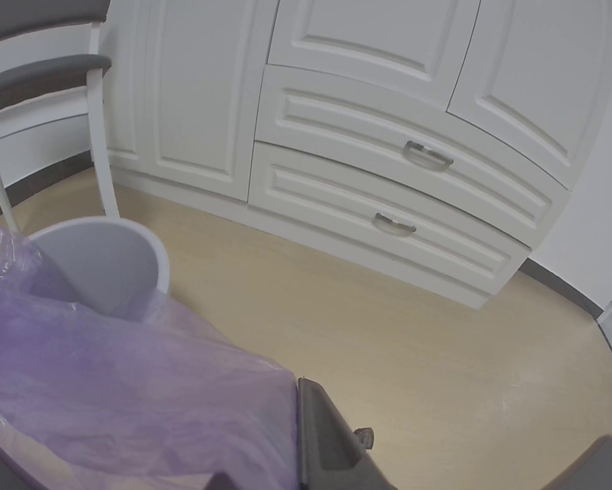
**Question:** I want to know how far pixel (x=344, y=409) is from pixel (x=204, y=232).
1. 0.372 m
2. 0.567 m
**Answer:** 2. 0.567 m

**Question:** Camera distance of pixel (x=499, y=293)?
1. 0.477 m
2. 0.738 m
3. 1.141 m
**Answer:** 2. 0.738 m

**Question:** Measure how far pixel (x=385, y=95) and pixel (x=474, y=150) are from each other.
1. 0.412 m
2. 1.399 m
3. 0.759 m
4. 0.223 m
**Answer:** 4. 0.223 m

